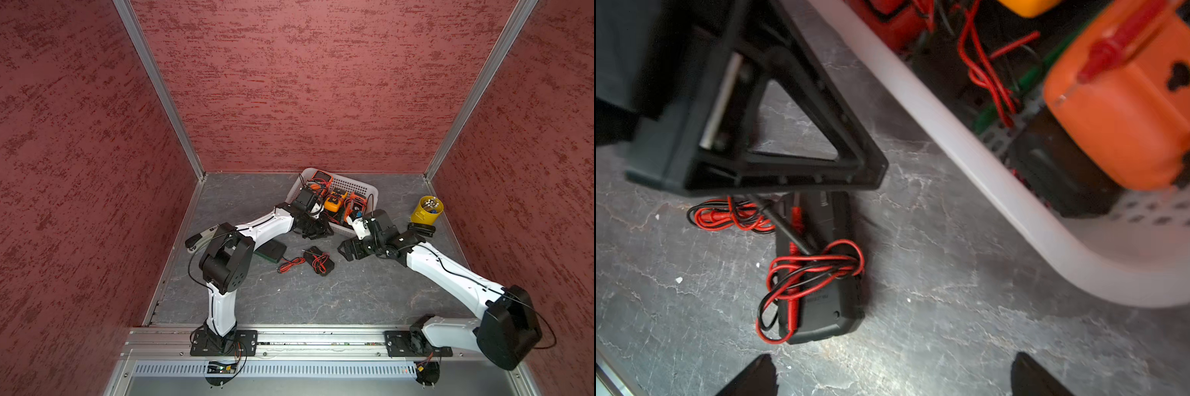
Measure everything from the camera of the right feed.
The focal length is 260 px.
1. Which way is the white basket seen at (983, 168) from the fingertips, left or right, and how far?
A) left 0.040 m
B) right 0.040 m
B
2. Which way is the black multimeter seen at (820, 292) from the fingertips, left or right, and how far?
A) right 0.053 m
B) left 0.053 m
B
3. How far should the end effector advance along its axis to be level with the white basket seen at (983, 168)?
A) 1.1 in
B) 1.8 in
B
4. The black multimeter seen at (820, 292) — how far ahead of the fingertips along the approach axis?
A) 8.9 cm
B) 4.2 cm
A
